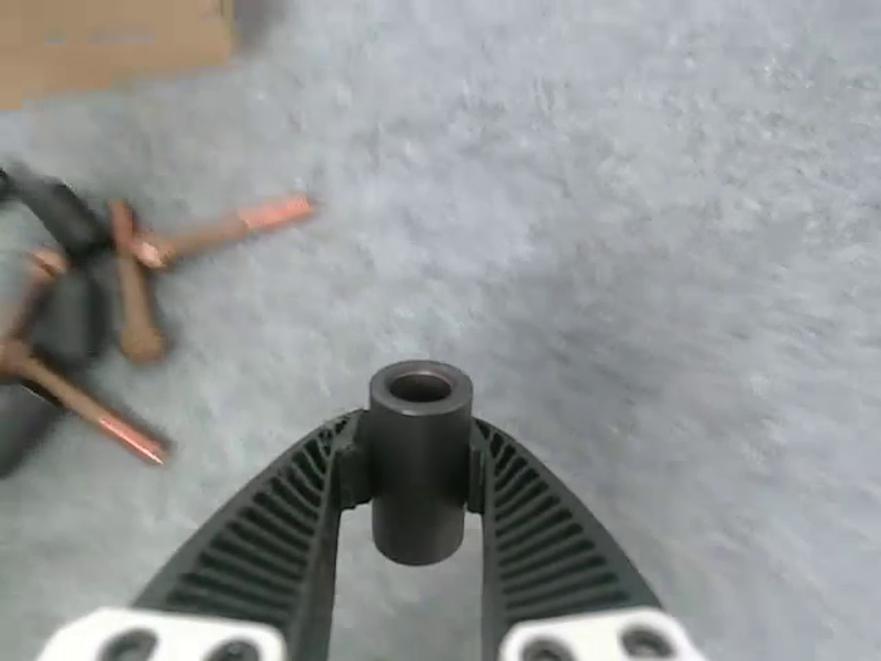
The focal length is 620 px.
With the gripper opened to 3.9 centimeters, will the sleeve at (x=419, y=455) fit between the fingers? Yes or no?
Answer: Yes.
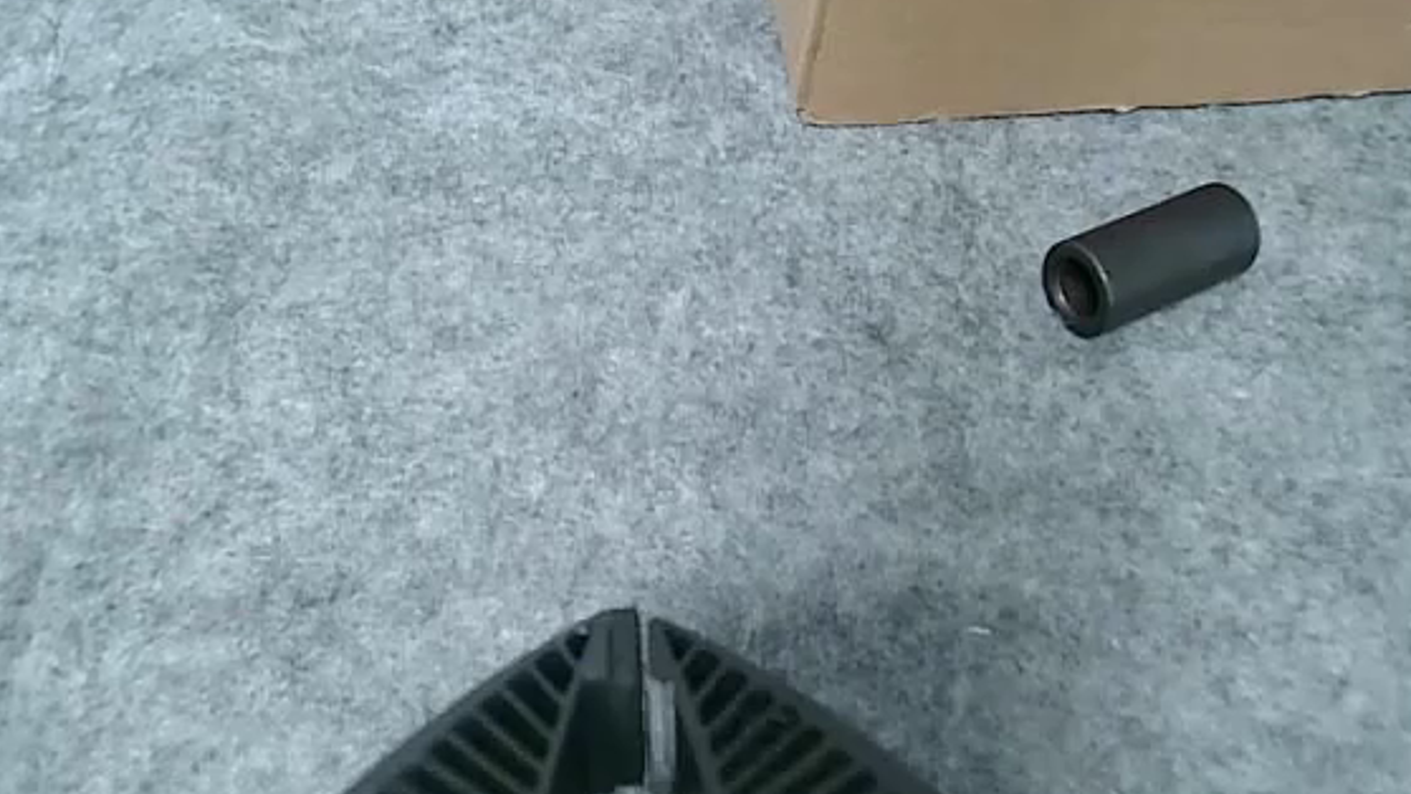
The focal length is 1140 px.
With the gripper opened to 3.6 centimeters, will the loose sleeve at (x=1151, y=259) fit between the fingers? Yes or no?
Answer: Yes.
